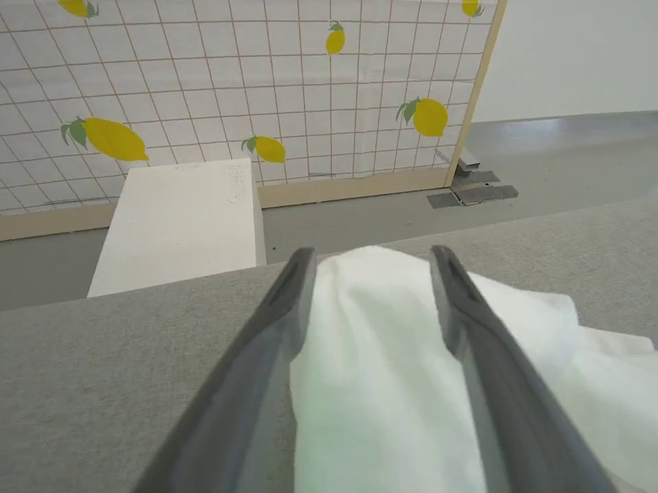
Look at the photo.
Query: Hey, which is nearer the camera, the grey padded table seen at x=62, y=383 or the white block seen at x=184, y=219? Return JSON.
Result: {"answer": "grey padded table"}
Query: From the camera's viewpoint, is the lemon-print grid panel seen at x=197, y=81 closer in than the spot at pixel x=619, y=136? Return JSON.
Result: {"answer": true}
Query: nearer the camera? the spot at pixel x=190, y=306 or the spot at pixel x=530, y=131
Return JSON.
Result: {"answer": "spot at pixel x=190, y=306"}
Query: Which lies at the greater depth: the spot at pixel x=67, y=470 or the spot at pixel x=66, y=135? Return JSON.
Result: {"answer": "spot at pixel x=66, y=135"}
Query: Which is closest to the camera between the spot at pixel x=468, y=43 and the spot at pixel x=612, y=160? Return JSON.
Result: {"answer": "spot at pixel x=468, y=43"}
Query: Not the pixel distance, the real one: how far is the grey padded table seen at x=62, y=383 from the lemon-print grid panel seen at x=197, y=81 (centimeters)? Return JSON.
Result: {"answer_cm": 51.0}
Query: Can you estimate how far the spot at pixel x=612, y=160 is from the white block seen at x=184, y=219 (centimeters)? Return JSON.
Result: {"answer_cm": 121.4}
